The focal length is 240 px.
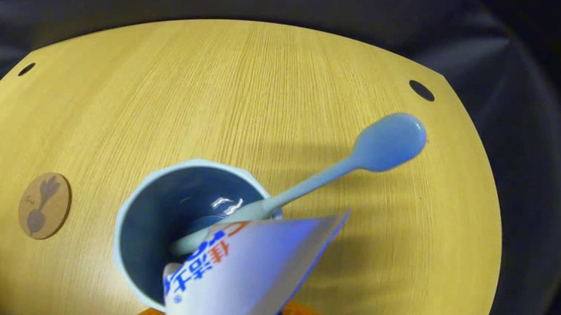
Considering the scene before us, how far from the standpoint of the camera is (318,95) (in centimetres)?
27.9

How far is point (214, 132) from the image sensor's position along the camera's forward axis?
0.223 m

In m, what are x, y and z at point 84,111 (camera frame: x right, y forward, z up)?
(-0.230, 0.216, 0.079)

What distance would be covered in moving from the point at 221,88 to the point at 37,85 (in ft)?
1.182

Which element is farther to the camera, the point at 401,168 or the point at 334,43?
the point at 334,43

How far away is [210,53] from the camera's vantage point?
306mm

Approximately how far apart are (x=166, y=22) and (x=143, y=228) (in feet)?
1.586

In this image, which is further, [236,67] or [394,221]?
[236,67]

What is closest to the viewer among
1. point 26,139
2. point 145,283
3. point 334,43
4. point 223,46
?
point 145,283

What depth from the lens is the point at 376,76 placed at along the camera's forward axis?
33.9cm

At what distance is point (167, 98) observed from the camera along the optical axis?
0.796ft

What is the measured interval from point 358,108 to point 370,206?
5.51 inches

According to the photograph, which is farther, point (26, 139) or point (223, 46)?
point (223, 46)

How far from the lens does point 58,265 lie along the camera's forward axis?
0.118 meters

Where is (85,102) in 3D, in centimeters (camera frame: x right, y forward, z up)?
(-23.8, 22.6, 9.6)

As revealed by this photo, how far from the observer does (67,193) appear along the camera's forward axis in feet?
0.512

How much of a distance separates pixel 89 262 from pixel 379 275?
25.0 cm

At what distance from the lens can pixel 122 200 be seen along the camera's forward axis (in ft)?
0.549

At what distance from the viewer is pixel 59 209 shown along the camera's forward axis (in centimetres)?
14.5

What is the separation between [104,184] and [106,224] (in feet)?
0.146

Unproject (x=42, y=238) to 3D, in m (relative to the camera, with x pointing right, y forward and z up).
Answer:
(-0.216, 0.124, -0.076)

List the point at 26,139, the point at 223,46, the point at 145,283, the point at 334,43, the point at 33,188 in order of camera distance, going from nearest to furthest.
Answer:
the point at 145,283
the point at 33,188
the point at 26,139
the point at 223,46
the point at 334,43

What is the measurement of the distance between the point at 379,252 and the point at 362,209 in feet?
0.149
